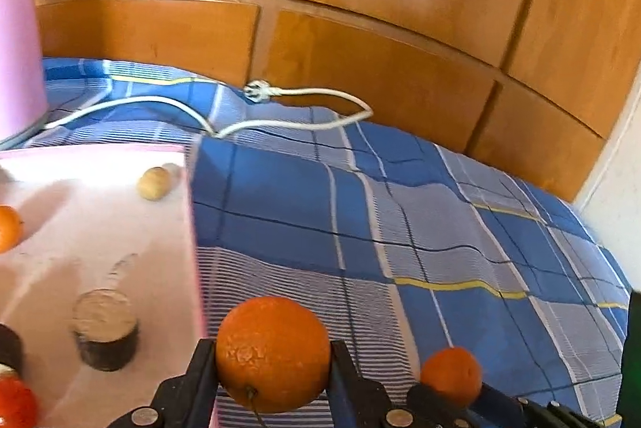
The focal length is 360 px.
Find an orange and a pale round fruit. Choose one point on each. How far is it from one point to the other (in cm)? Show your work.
Orange: pixel (271, 353), depth ≈ 10.3 cm
Pale round fruit: pixel (155, 183), depth ≈ 25.7 cm
Gap across the image ≈ 12.1 cm
Depth gap = 25.7 - 10.3 = 15.4 cm
Distance = √(gap across the image² + depth gap²) = √(12.1² + 15.4²) = 19.6 cm
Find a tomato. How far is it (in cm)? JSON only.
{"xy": [9, 406], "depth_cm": 11.4}
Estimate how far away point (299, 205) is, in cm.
31.2
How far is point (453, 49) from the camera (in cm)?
41.8
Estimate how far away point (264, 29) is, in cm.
41.6
